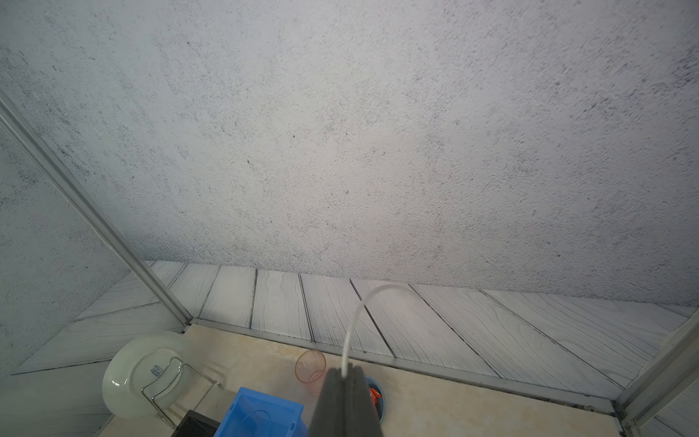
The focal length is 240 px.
**Determine the additional camera distance of the spot at pixel (226, 315) over the spot at pixel (123, 385).**
roughly 9.8 in

**How far is the spot at pixel (248, 345) from me, looking through this camera?**
roughly 28.5 in

**Find the depth of the spot at pixel (236, 240).**
roughly 21.6 in

**Does the spot at pixel (494, 107) lie farther from the camera than the spot at pixel (340, 395)?**
yes

**What is the distance between the camera and the spot at pixel (484, 60)?**
roughly 9.8 in

